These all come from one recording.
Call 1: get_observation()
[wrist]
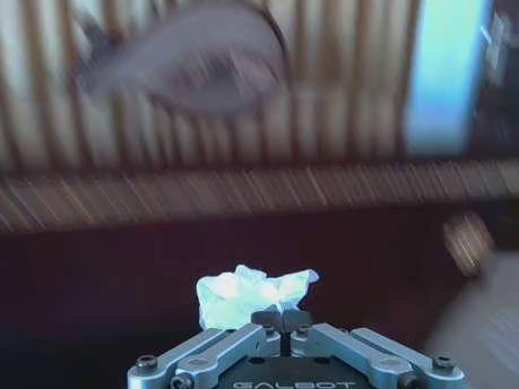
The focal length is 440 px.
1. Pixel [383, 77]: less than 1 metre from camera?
no
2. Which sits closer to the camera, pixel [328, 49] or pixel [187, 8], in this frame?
pixel [187, 8]
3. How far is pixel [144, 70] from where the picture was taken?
1.64 metres
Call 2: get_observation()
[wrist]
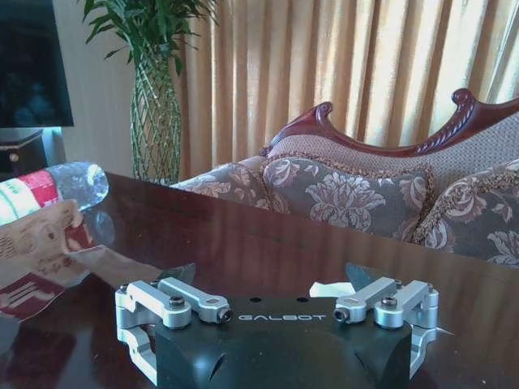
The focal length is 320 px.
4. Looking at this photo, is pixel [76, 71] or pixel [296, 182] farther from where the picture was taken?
pixel [76, 71]
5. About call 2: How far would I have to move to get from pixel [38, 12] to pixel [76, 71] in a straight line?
0.50 metres
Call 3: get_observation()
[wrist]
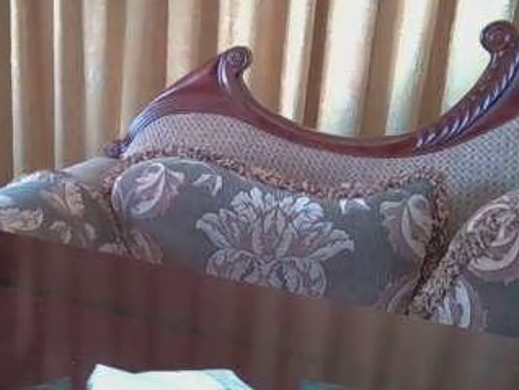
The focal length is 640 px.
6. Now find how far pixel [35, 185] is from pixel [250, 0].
1.03 metres
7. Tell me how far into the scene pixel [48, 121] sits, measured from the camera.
2.39 metres
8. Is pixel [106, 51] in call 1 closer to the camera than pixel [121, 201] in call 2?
no
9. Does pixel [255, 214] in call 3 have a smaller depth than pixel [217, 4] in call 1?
yes
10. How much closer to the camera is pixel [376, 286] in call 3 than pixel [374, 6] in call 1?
0.92 metres
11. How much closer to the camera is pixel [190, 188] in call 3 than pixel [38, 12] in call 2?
0.43 metres
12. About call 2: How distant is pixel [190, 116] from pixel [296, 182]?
1.53 metres
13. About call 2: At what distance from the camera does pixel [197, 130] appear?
2.60 metres
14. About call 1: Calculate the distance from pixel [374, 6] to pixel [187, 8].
1.02 metres
